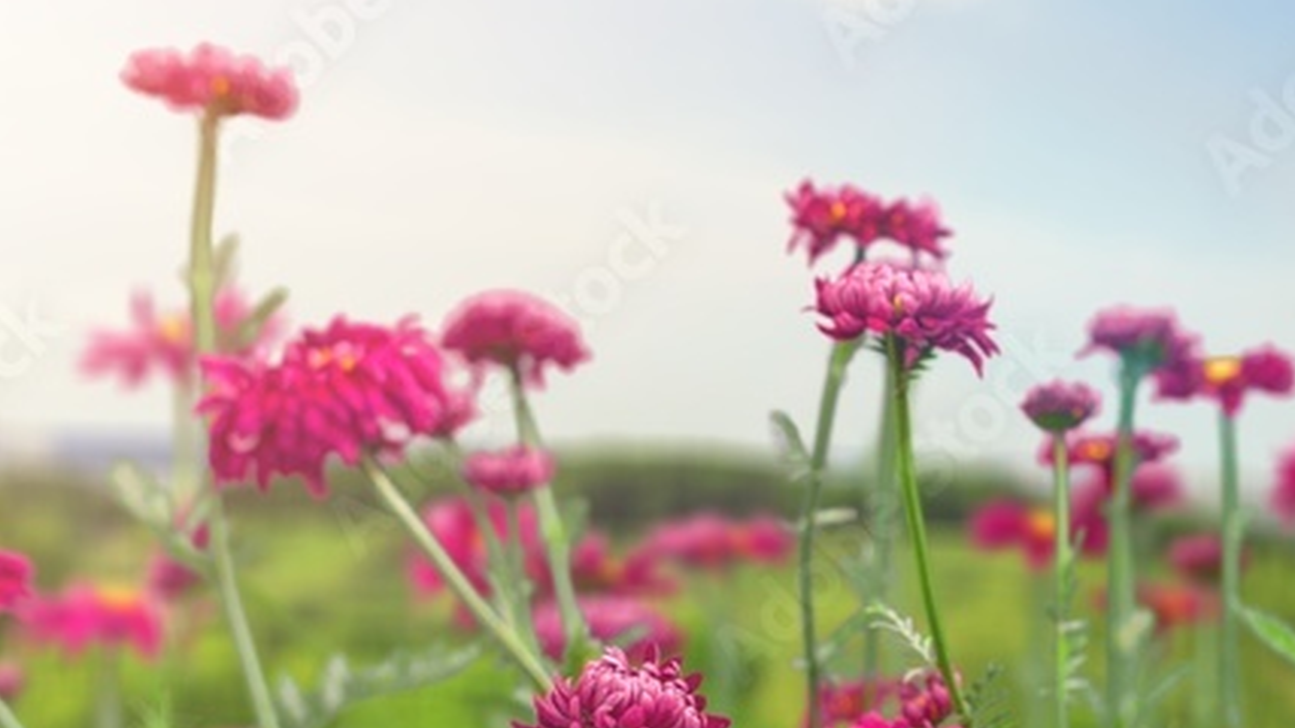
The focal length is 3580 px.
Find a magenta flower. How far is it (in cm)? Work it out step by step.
Pixel: (329, 401)
Edge pixels: (207, 429), (447, 377)
Span in pixels = √((447 - 207)² + (429 - 377)²) = 246 px
True span ≈ 6.7 cm
Distance = focal length · true span / span in pixels = 3580 · 6.7 / 246 = 97.5 cm
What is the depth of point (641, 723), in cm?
74.8
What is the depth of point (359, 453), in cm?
98.7
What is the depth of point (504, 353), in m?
1.03
